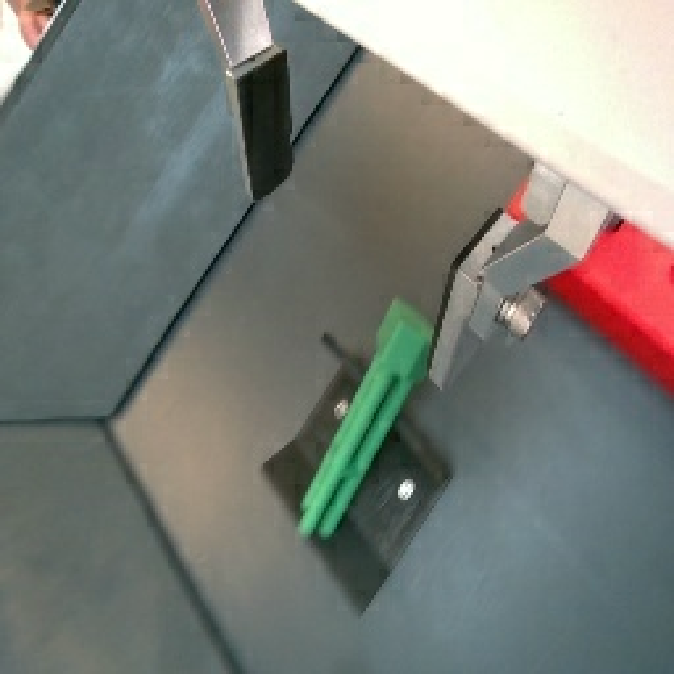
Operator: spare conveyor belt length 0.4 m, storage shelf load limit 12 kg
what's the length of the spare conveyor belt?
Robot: The spare conveyor belt is 0.4 m long.
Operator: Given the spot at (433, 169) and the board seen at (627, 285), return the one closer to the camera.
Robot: the board seen at (627, 285)
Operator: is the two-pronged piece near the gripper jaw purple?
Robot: no, it's green
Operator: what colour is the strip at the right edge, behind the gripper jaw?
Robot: The strip at the right edge is red.
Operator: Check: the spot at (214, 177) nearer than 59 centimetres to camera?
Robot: yes
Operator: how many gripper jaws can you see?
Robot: two
